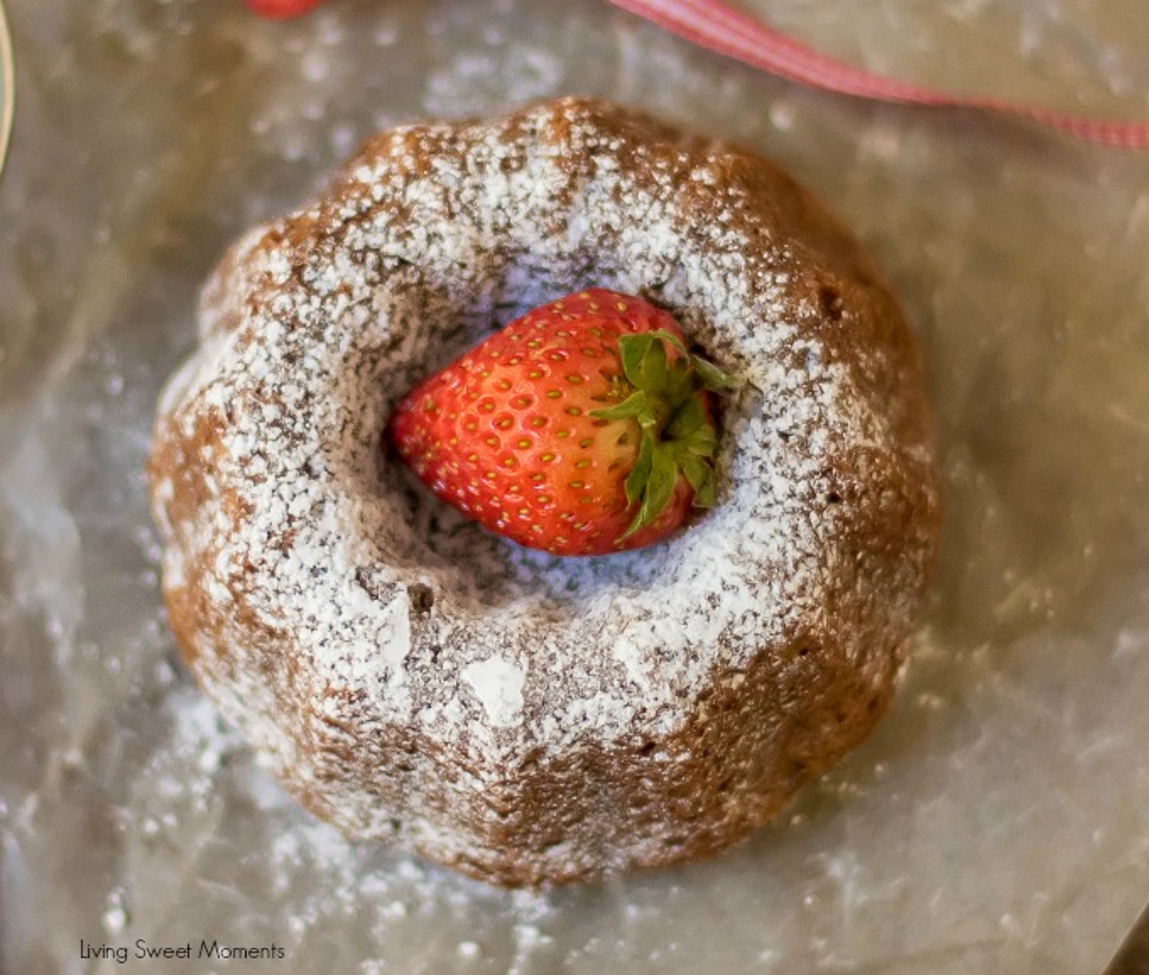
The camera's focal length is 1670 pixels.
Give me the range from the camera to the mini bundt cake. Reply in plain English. Looks like 22.3 cm.
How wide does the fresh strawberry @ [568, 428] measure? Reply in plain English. Best guess: 3.2 cm.
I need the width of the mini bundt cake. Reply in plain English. Maybe 10.5 cm.
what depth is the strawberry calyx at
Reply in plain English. 20.9 cm.
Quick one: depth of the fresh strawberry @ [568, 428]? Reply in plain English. It's 20.4 cm away.
